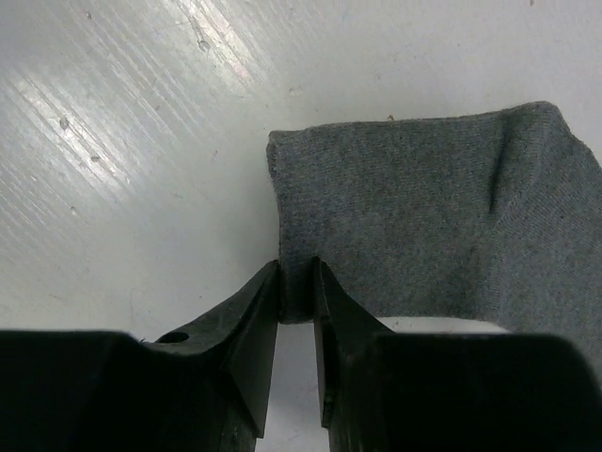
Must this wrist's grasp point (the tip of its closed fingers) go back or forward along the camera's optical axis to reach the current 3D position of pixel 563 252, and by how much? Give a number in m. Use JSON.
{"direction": "forward", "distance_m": 0.024}

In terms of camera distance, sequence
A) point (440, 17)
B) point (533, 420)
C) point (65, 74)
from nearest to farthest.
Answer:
point (533, 420), point (65, 74), point (440, 17)

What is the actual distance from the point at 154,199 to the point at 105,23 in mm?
60

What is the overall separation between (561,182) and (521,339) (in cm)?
16.0

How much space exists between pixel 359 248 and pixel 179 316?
0.078 m

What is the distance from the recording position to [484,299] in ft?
0.553

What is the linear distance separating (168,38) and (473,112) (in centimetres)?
12.1

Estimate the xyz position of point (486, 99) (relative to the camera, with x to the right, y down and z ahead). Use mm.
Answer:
(74, -52, 153)

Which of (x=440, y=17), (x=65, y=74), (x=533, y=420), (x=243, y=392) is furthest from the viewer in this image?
(x=440, y=17)

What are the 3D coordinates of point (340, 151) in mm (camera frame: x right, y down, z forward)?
(12, -28, 142)

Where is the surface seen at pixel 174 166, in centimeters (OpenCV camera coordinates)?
(-4.9, -2.1, 13.5)

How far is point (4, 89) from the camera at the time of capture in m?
0.119

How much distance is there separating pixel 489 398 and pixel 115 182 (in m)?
0.136

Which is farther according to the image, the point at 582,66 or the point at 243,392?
the point at 582,66

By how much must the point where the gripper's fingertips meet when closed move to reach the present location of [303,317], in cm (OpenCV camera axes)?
(0.3, 2.0, 0.5)

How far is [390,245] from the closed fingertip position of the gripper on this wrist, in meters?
0.041

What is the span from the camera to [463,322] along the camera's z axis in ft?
0.574

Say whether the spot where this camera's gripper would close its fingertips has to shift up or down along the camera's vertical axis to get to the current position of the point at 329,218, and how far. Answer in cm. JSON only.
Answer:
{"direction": "up", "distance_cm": 2.0}

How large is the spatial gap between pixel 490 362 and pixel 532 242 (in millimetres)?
161

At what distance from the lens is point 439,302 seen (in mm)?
167

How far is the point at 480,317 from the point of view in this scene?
171 mm

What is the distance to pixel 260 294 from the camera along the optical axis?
0.359ft

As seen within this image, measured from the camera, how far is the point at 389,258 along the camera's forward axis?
0.513 feet

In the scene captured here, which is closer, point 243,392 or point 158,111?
point 243,392

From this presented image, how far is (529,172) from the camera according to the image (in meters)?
0.154

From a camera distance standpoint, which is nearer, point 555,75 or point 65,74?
point 65,74

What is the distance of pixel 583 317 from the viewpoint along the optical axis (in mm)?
186
